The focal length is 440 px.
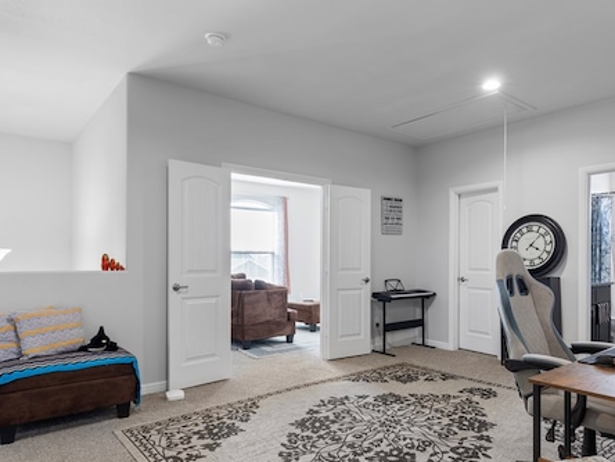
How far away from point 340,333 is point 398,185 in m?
2.12

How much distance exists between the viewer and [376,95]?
4.25m

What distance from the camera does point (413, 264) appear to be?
5.95m

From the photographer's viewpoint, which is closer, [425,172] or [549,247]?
[549,247]

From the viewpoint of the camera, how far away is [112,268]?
3933mm

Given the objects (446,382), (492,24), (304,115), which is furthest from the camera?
(304,115)

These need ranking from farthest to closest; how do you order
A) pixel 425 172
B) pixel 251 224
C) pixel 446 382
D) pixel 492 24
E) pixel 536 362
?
pixel 251 224, pixel 425 172, pixel 446 382, pixel 492 24, pixel 536 362

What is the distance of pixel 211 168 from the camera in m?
4.18

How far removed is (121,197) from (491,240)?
13.1ft

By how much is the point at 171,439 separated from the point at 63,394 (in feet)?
2.63

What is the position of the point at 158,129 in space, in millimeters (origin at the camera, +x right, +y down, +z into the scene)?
(-1285, -874, 4025)

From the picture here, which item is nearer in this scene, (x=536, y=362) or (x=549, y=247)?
(x=536, y=362)

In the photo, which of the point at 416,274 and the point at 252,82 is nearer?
the point at 252,82

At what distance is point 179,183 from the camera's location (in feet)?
13.2

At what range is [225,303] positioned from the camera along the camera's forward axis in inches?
166

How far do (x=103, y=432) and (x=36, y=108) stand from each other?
11.5ft

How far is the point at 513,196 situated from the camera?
15.9ft

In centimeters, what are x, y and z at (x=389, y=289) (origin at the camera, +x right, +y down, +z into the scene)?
(108, 76, 562)

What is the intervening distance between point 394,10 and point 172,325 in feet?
9.82

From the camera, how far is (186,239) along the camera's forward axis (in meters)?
4.04

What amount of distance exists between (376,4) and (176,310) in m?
2.85

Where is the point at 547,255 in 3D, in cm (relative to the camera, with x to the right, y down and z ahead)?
(253, 26, 445)

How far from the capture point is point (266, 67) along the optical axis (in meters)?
3.70
